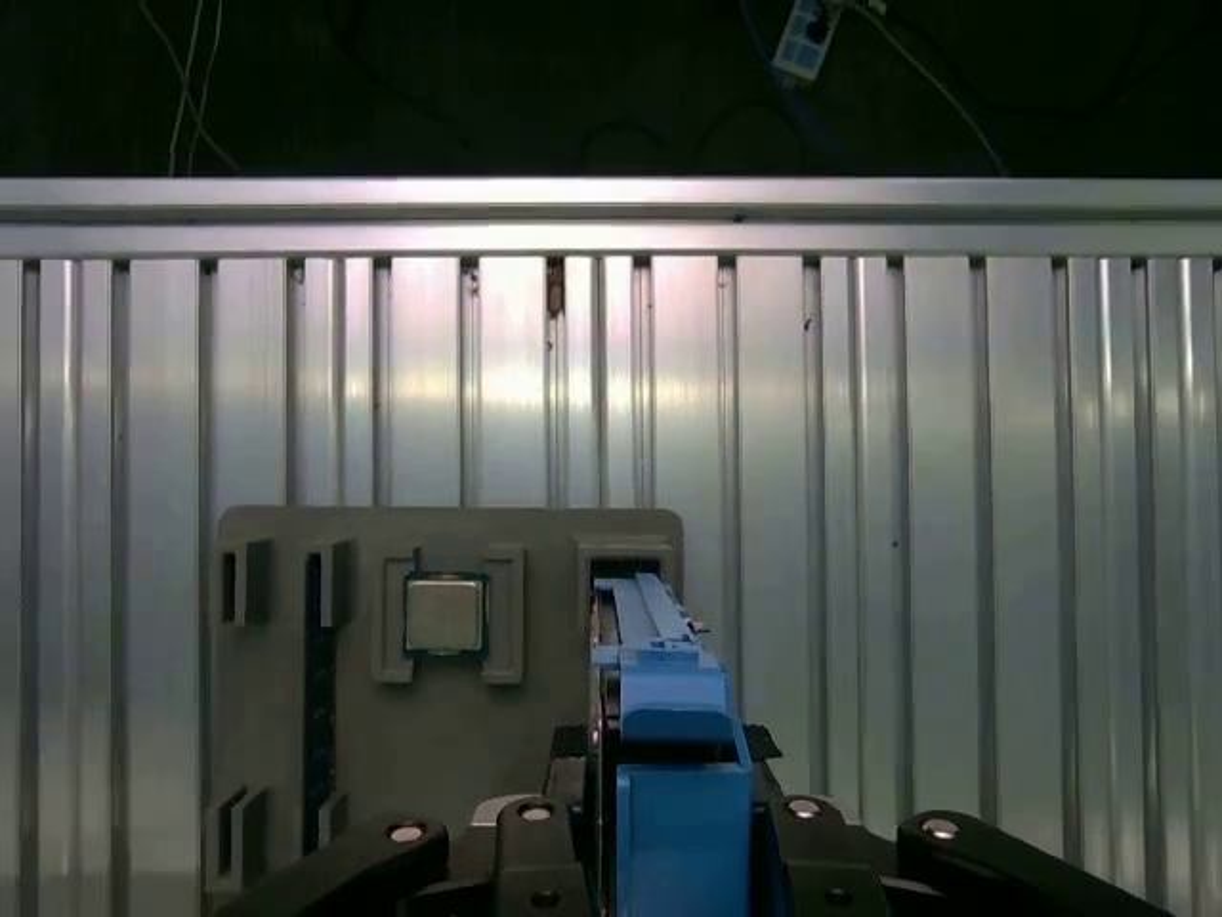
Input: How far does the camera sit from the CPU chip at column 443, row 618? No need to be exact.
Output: approx. 33 centimeters
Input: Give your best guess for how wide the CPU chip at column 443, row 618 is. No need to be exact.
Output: approx. 3 centimeters
